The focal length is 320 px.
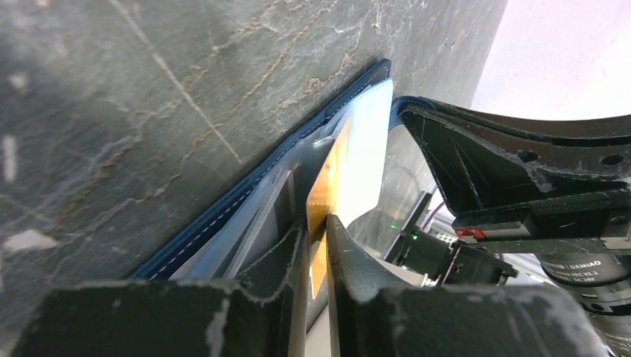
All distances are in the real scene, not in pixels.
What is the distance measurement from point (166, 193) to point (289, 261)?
3.7 cm

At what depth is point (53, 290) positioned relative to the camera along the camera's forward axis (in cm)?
6.8

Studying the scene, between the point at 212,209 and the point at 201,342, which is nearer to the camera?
the point at 201,342

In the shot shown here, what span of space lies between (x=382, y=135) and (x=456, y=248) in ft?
1.14

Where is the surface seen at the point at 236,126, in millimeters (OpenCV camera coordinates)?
(-25, -16, 95)

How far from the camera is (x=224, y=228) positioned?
10.6 cm

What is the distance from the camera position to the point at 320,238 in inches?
5.69

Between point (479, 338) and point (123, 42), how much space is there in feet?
0.24

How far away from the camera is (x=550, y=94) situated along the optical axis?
53.4cm

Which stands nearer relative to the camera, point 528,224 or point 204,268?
point 204,268

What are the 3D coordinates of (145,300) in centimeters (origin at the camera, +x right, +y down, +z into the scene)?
(-1.8, 1.2, 3.2)

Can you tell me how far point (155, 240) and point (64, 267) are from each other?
0.069 ft

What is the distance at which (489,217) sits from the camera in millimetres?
194

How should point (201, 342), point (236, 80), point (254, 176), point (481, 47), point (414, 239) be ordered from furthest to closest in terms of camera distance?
point (414, 239)
point (481, 47)
point (254, 176)
point (236, 80)
point (201, 342)

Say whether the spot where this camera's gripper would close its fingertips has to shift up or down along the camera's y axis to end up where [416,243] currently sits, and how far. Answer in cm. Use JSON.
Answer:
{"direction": "down", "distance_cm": 7.7}

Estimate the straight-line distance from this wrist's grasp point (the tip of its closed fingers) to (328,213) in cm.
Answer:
0.8

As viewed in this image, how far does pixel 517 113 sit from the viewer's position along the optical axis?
580 mm

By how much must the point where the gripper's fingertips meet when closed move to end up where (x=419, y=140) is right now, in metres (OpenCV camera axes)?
(0.069, -0.045, 0.068)

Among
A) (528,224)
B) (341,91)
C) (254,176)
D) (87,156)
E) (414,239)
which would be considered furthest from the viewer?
(414,239)

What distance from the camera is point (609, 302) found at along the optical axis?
17.7 cm

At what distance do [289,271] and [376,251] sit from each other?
0.995 ft

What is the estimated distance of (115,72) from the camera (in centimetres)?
6.1

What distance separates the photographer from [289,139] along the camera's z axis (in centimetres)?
12.1

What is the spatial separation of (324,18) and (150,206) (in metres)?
0.08

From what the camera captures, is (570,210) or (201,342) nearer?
(201,342)

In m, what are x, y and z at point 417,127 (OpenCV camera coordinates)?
(0.064, -0.034, 0.212)

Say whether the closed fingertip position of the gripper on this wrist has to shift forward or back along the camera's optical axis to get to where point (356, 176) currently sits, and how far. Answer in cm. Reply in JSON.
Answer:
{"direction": "forward", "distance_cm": 4.0}
